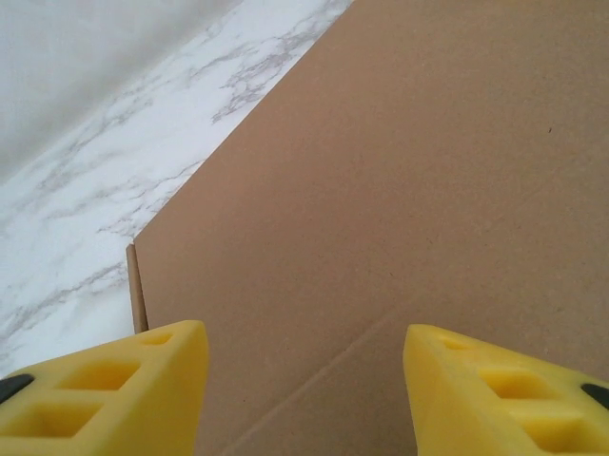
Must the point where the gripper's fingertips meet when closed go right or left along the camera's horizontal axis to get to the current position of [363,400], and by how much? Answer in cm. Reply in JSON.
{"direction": "right", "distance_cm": 2.0}

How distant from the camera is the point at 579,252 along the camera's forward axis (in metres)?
0.104

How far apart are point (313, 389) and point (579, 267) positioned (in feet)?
0.312

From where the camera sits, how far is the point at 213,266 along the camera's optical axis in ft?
0.648

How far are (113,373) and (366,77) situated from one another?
0.168 m

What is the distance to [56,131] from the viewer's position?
0.461 meters

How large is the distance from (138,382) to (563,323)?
108 mm

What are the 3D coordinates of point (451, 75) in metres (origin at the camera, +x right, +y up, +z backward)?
(0.063, 0.064, -0.156)

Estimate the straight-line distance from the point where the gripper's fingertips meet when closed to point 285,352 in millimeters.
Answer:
60

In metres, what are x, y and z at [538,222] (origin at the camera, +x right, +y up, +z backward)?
(0.072, 0.001, -0.113)

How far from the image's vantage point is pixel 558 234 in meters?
0.108

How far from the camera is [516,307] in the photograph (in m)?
0.111

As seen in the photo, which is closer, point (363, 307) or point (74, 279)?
point (363, 307)

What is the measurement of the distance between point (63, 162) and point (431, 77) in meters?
0.422

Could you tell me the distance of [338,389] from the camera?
0.132 meters

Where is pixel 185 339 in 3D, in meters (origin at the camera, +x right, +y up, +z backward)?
(-0.025, -0.024, -0.080)

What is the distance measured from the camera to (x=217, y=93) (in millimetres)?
408

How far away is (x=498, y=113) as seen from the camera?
137 mm

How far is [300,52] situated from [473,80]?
0.298 meters

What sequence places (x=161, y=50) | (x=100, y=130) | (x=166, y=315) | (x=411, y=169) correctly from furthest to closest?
(x=161, y=50) → (x=100, y=130) → (x=166, y=315) → (x=411, y=169)

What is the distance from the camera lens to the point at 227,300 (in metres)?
0.181

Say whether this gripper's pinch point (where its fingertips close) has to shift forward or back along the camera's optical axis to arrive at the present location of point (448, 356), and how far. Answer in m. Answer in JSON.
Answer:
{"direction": "back", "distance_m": 0.022}

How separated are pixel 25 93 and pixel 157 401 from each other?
50.4cm

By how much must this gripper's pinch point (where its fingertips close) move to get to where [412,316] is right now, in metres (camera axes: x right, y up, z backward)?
(0.037, -0.001, -0.033)

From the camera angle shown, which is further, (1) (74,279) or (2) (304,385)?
(1) (74,279)

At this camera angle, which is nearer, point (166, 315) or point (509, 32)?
point (509, 32)

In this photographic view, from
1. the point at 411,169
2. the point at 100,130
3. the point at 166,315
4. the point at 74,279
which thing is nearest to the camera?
the point at 411,169
